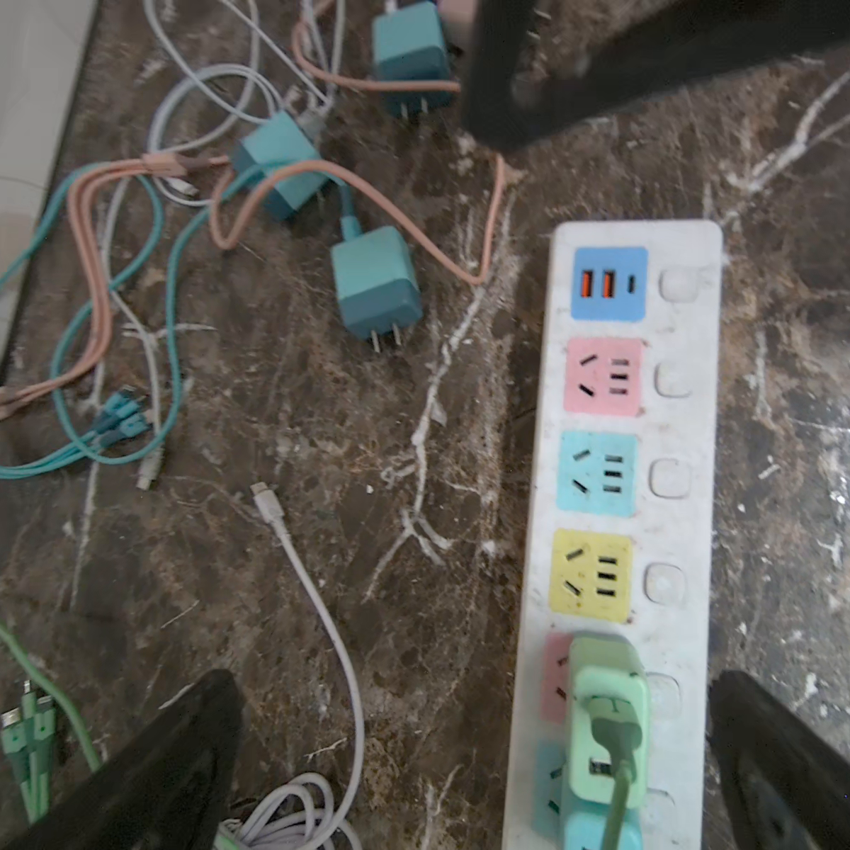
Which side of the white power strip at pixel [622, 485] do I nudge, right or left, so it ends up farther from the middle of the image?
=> left
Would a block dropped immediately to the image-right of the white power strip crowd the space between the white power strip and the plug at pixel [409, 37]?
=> no
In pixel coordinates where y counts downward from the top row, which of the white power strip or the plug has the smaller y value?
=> the plug
